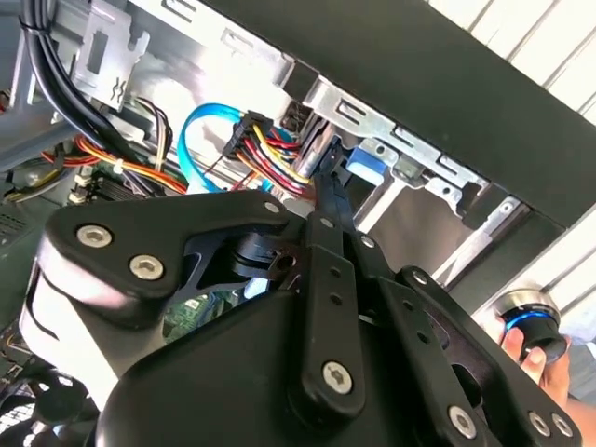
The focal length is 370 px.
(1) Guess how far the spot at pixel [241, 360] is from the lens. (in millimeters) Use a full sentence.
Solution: The distance from the camera to the spot at pixel [241, 360] is 68 mm.
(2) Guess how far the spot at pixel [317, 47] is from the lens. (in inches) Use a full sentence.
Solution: Relative to the camera, the spot at pixel [317, 47] sits at a depth of 4.8 in.
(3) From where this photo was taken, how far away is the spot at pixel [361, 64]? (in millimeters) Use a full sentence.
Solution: The range from the camera to the spot at pixel [361, 64] is 124 mm.
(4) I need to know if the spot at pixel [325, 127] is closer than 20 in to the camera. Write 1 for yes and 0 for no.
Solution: 1
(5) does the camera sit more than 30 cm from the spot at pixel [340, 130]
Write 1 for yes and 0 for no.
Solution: 0
